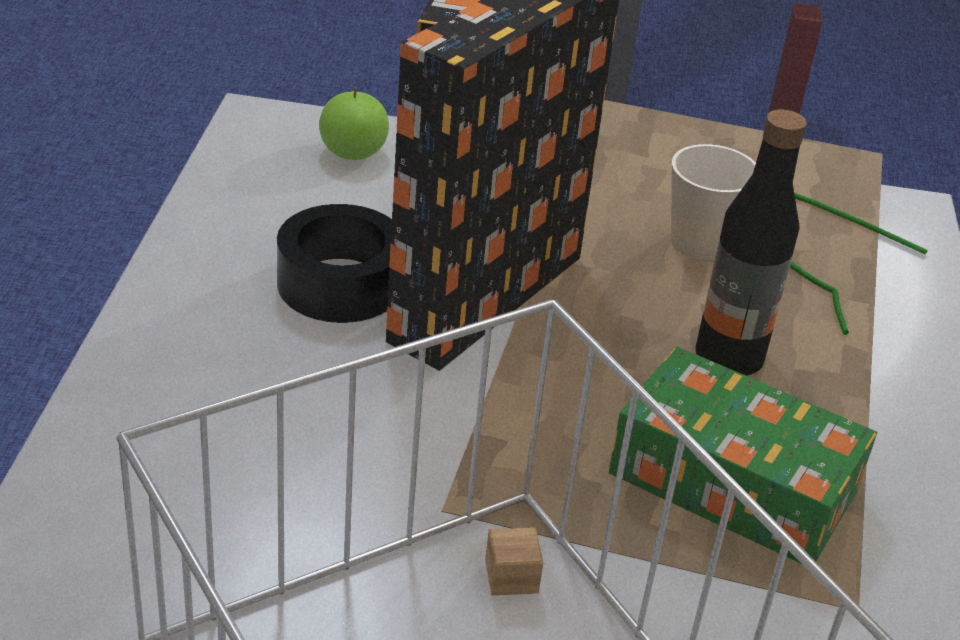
The cube at (513, 561) — depth, in m?
Answer: Approximately 0.98 m
Between the spot at pixel (393, 92) and the bottle at (754, 253), which is further from where the shot was taken?
Answer: The spot at pixel (393, 92)
From the spot at pixel (393, 92), how far is the cube at (513, 561), in m?
Answer: Approximately 2.40 m
